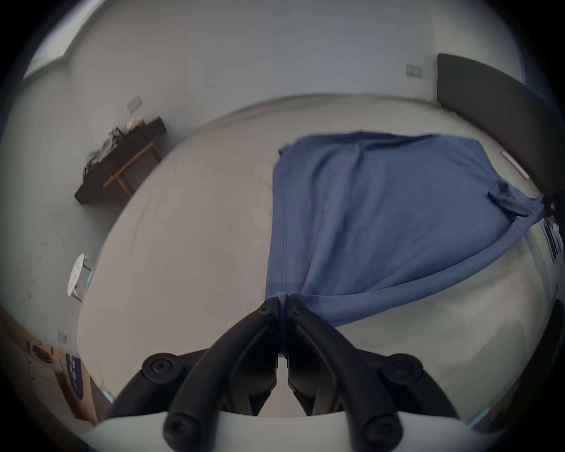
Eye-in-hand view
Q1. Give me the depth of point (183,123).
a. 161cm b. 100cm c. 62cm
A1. b. 100cm

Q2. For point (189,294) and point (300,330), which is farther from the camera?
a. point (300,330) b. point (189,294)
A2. b. point (189,294)

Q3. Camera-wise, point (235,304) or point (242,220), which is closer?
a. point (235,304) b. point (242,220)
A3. a. point (235,304)

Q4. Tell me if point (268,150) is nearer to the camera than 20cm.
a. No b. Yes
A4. a. No

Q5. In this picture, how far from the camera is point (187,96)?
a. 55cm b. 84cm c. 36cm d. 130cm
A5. b. 84cm

